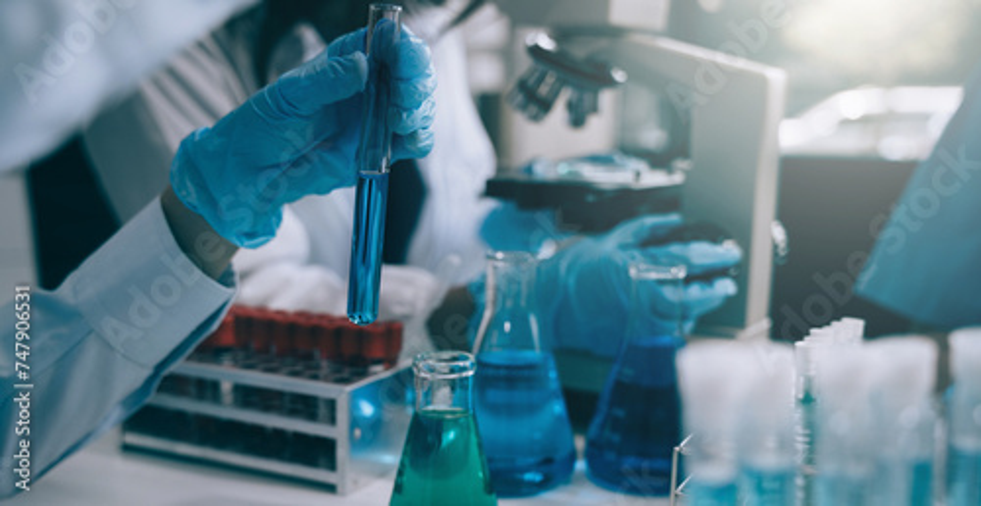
distance the lab coat cuff @ (146, 291) to the test tube rack @ (279, 412) (centimetres): 11
